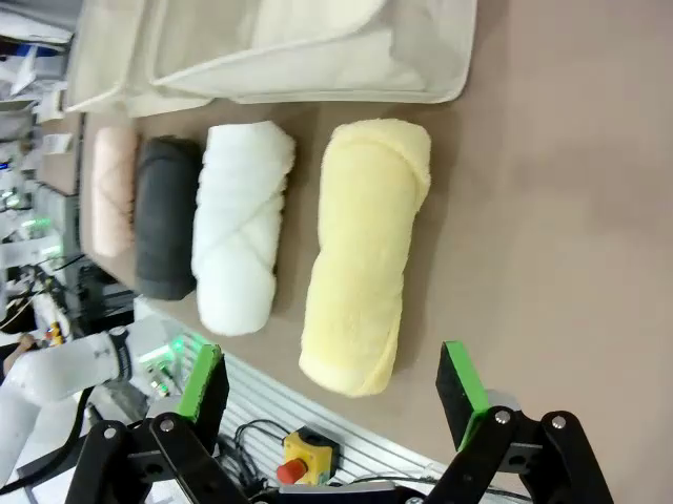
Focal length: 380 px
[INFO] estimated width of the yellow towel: 66 millimetres
